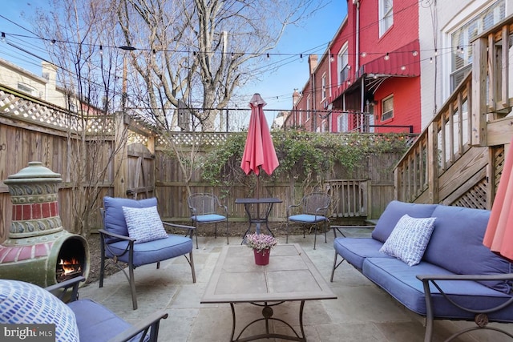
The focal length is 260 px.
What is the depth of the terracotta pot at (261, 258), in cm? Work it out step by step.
Opposite edges: (263, 249), (263, 265)
Physical span ≈ 14.8 cm
Apparent span = 265 - 249 = 16 px
Distance from the camera = focal length × physical span / apparent span = 260 × 14.8 / 16 = 240.5 cm
